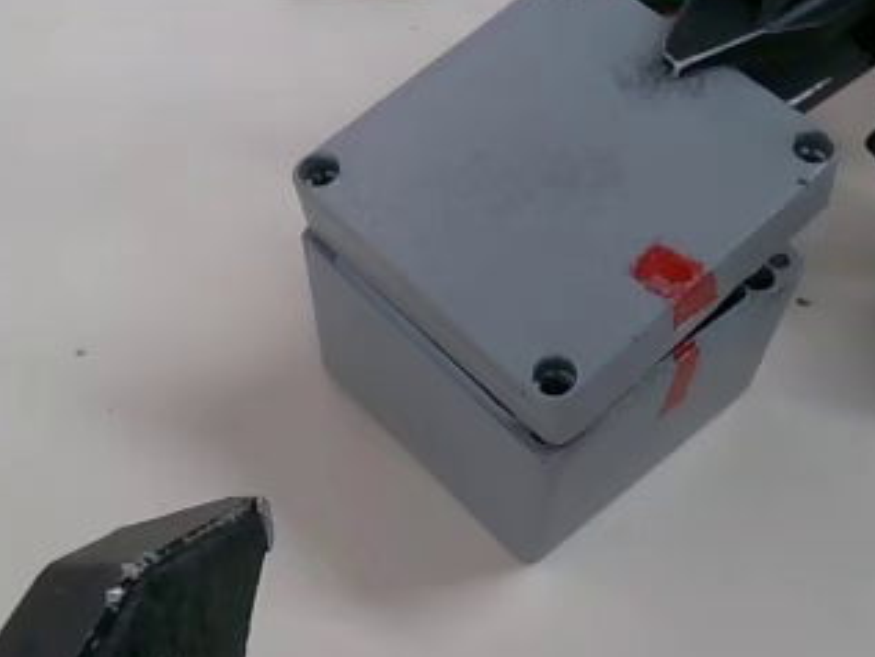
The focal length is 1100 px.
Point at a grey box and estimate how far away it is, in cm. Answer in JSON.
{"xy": [550, 202], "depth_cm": 19.0}
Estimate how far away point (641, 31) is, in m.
0.21
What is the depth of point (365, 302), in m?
0.20
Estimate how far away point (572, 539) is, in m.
0.23
